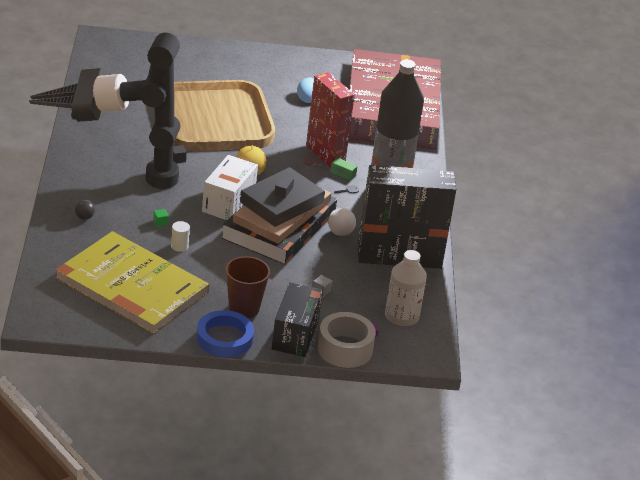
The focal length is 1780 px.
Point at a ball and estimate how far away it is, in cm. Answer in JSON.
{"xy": [342, 222], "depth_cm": 356.1}
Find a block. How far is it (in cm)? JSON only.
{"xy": [343, 169], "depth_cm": 374.8}
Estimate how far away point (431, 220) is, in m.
3.47
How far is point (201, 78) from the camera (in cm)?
401.8
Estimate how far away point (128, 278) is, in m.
3.39
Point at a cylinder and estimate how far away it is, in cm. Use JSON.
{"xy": [180, 236], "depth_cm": 348.1}
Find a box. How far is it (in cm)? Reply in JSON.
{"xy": [406, 215], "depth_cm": 346.3}
